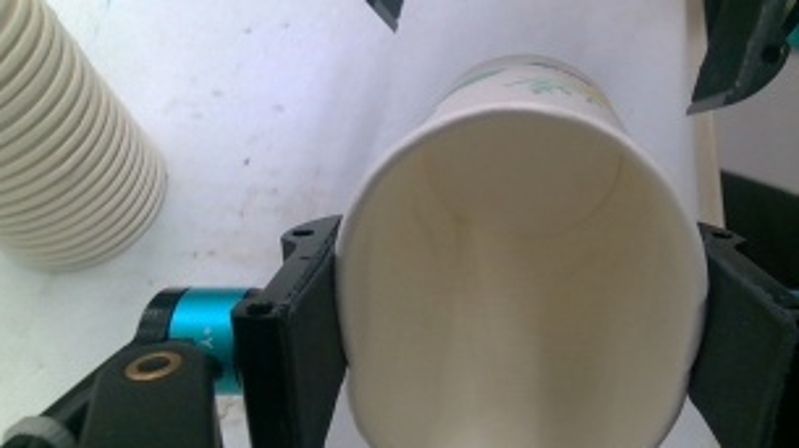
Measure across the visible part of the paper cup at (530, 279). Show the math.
Physical size ≈ 5.6 cm
Edge pixels: (339, 279), (706, 279)
Size in the image = 706 - 339 = 367 px
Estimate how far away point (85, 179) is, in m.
0.202
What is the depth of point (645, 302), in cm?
9.7
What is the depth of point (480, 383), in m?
0.110
